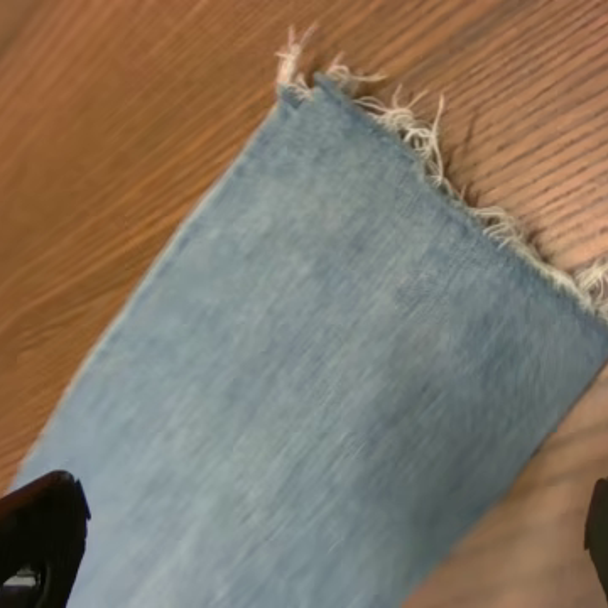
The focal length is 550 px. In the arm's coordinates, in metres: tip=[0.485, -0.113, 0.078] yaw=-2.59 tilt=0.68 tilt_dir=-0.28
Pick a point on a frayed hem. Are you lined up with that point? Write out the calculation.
Frayed hem: pixel (605, 294)
Going straight down, the gripper lands at: (465, 429)
Gap right in the image ≈ 0.039 m
Gap up in the image ≈ 0.039 m
Image right, in the arm's axes = (cos(yaw), sin(yaw)) = (cos(-2.59), sin(-2.59)) = (-0.852, -0.524)
Image up, in the arm's axes = (-sin(yaw), cos(yaw)) = (0.524, -0.852)
Move = gap right · image right + gap up · image up = 0.039 · (-0.852, -0.524) + 0.039 · (0.524, -0.852) = (-0.013, -0.054) m
Target = tip + move = (0.485, -0.113) + (-0.013, -0.054) = (0.472, -0.167) m
Length of the move = √((-0.013)² + (-0.054)²) = 0.056 m
Lined up (within 0.02 m)? 0.056 ≥ 0.02, so no
